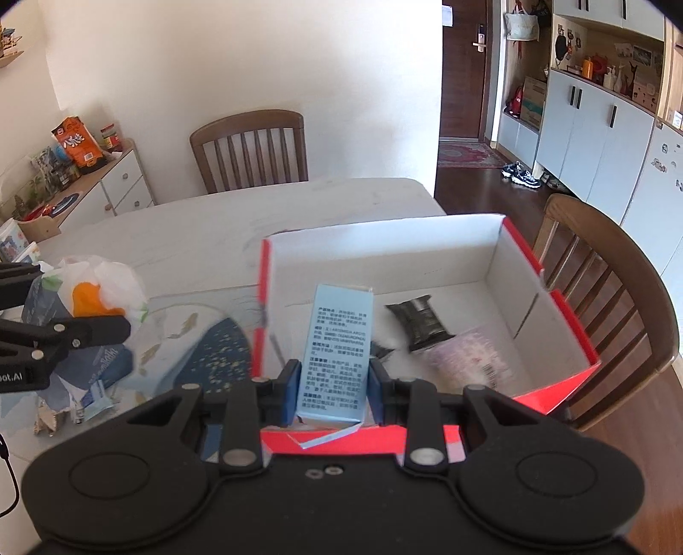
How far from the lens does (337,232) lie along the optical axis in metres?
0.336

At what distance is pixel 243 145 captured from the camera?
3.768ft

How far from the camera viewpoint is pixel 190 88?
950 millimetres

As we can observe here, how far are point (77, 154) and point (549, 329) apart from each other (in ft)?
4.820

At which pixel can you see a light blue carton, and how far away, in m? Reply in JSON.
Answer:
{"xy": [337, 350], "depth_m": 0.136}

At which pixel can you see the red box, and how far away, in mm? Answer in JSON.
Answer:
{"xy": [564, 309], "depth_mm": 238}

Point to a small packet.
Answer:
(85, 401)

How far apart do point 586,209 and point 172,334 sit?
0.790m

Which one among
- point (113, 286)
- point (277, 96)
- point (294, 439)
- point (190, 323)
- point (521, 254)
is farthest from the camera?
point (277, 96)

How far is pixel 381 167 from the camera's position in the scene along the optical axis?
1.296m

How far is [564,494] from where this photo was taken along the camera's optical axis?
0.038 meters

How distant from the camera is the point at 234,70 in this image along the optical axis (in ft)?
3.052

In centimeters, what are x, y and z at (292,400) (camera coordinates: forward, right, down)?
(11.1, -1.6, 3.9)

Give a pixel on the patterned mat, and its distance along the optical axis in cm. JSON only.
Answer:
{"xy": [213, 354], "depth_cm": 36.4}

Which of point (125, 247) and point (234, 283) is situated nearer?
point (234, 283)

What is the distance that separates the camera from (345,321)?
5.68 inches

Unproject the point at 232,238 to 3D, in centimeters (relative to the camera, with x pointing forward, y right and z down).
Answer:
(52.3, -17.7, -9.2)

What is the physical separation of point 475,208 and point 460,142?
1221mm

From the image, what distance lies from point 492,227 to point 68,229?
42.15 inches

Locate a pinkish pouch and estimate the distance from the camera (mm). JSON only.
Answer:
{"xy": [469, 358], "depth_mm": 280}

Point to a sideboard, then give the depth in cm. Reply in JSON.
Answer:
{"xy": [106, 188], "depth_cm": 90.1}

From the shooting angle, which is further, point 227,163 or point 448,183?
point 448,183

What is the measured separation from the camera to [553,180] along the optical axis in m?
1.966
